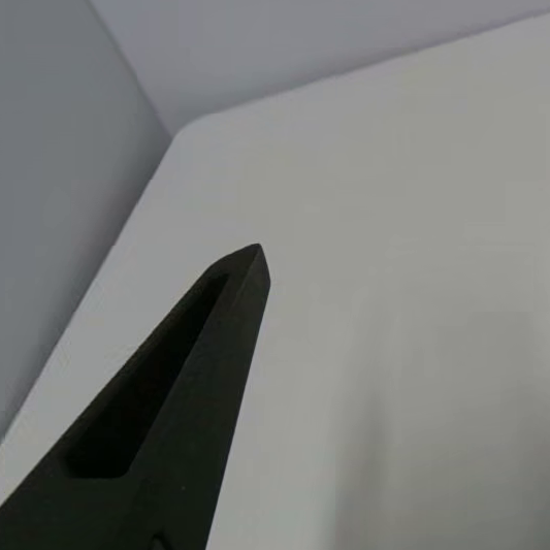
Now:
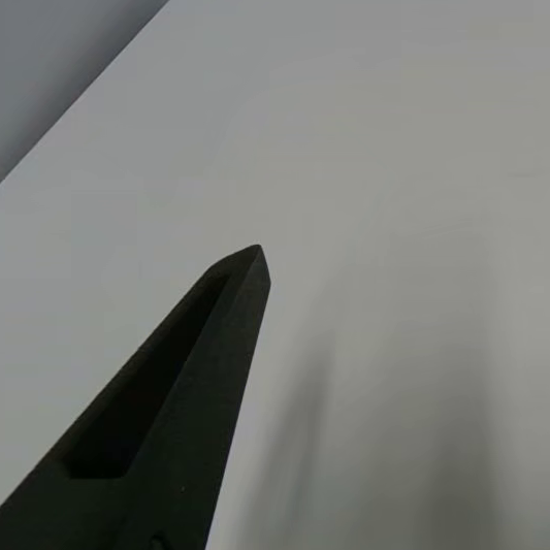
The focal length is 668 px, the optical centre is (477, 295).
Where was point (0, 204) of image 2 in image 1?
[50, 376]
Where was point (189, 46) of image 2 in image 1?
[192, 189]
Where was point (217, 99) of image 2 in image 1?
[223, 237]
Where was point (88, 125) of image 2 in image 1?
[114, 284]
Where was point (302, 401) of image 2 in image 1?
[340, 517]
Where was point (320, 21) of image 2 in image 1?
[304, 140]
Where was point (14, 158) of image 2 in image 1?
[55, 328]
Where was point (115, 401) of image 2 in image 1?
on the gripper
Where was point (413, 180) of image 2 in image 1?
[409, 282]
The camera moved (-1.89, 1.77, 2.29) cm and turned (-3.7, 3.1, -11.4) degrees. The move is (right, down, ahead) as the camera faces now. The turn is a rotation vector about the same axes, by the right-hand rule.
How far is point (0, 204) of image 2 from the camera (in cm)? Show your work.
Match in image 1: (50, 376)
Lens distortion: too large to triangulate
Estimated depth ≈ 33.2 cm
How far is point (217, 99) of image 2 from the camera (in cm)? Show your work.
Match in image 1: (223, 237)
Lens distortion: small
Corrected for the turn = (223, 237) rotated by (3.7, -3.1, 11.4) degrees = (200, 137)
Parallax in y = 137 - 99 = 38 px
Pixels from centre = 137 - 295 = -158 px
Depth = (focal length × move down - pixels from centre × move ahead) / parallax = (668 × 1.77 - (-158) × 2.29) / 38 = (1182.36 - (-361.82)) / 38 = 1544.18 / 38 = 40.6 cm
